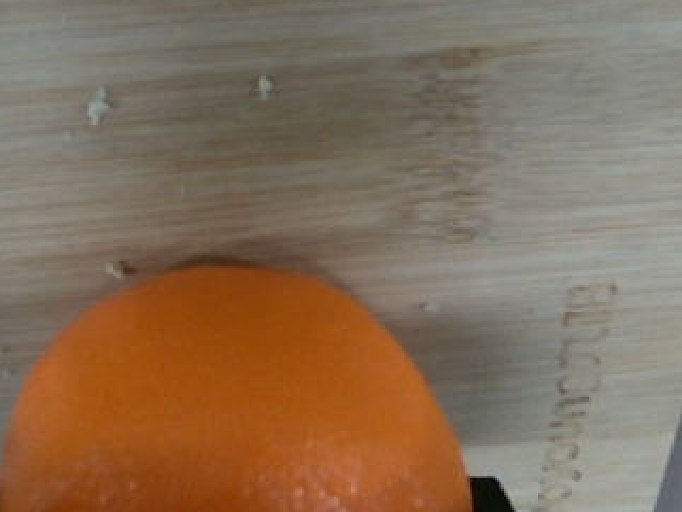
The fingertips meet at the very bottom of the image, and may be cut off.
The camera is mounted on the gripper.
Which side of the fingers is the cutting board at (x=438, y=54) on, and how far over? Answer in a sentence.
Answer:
The left-right offset of the cutting board with respect to the end effector is 0.036 m right.
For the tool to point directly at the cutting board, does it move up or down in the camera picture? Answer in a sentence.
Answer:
To point straight at the cutting board, the robot's hand shifts in its camera picture up.
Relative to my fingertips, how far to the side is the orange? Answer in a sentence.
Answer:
Seen from the wrist camera, the orange is offset from the fingertips by 0.006 m right.
